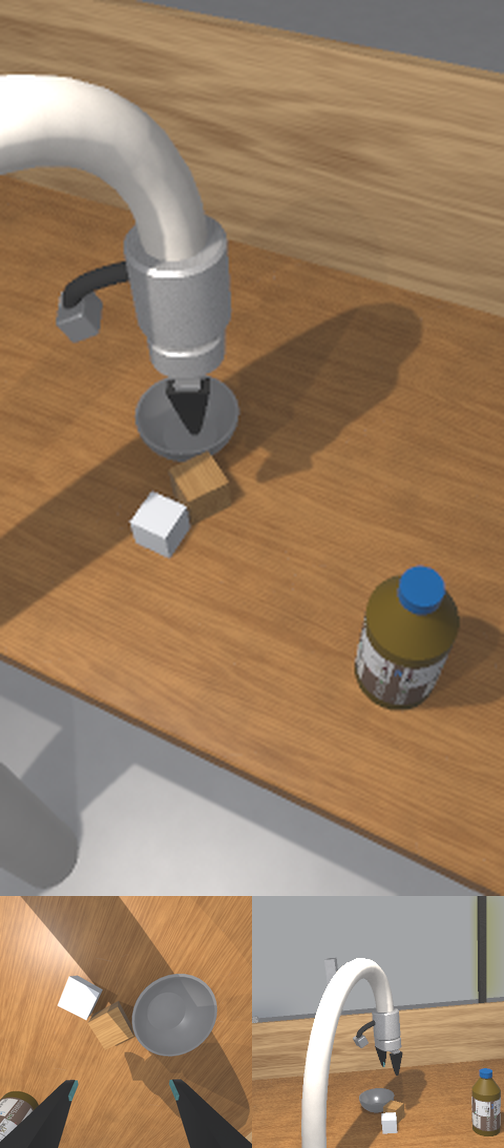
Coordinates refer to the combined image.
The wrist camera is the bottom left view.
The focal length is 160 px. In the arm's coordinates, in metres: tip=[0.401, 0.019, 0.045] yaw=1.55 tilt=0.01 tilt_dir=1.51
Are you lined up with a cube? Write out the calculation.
Cube: pixel (111, 1025)
Spot straight below the gripper: (122, 1033)
Gap right in the image ≈ -0.014 m
Gap up in the image ≈ 0.010 m
Image right, in the arm's axes = (cos(yaw), sin(yaw)) = (cos(1.55), sin(1.55)) = (0.021, 1.000)
Image up, in the arm's axes = (-sin(yaw), cos(yaw)) = (-1.000, 0.021)
Move = gap right × image right + gap up × image up = -0.014 × (0.021, 1.000) + 0.010 × (-1.000, 0.021) = (-0.010, -0.014) m
Goal = tip + move = (0.401, 0.019) + (-0.010, -0.014) = (0.391, 0.005) m
Distance to move = √((-0.010)² + (-0.014)²) = 0.017 m
Lined up (within 0.02 m)? 0.017 < 0.02, so yes
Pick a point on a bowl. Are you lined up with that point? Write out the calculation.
Bowl: pixel (174, 1014)
Spot straight below the gripper: (122, 1033)
Gap right in the image ≈ 0.074 m
Gap up in the image ≈ 0.014 m
Image right, in the arm's axes = (cos(yaw), sin(yaw)) = (cos(1.55), sin(1.55)) = (0.021, 1.000)
Image up, in the arm's axes = (-sin(yaw), cos(yaw)) = (-1.000, 0.021)
Move = gap right × image right + gap up × image up = 0.074 × (0.021, 1.000) + 0.014 × (-1.000, 0.021) = (-0.012, 0.074) m
Goal = tip + move = (0.401, 0.019) + (-0.012, 0.074) = (0.389, 0.093) m
Distance to move = √((-0.012)² + 0.074²) = 0.075 m
Lined up (within 0.02 m)? 0.075 ≥ 0.02, so no
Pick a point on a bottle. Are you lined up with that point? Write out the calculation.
Bottle: pixel (5, 1117)
Spot straight below the gripper: (122, 1033)
Gap right in the image ≈ -0.174 m
Gap up in the image ≈ -0.128 m
Image right, in the arm's axes = (cos(yaw), sin(yaw)) = (cos(1.55), sin(1.55)) = (0.021, 1.000)
Image up, in the arm's axes = (-sin(yaw), cos(yaw)) = (-1.000, 0.021)
Move = gap right × image right + gap up × image up = -0.174 × (0.021, 1.000) + (-0.128) × (-1.000, 0.021) = (0.124, -0.177) m
Goal = tip + move = (0.401, 0.019) + (0.124, -0.177) = (0.525, -0.158) m
Distance to move = √(0.124² + (-0.177)²) = 0.216 m
Lined up (within 0.02 m)? 0.216 ≥ 0.02, so no
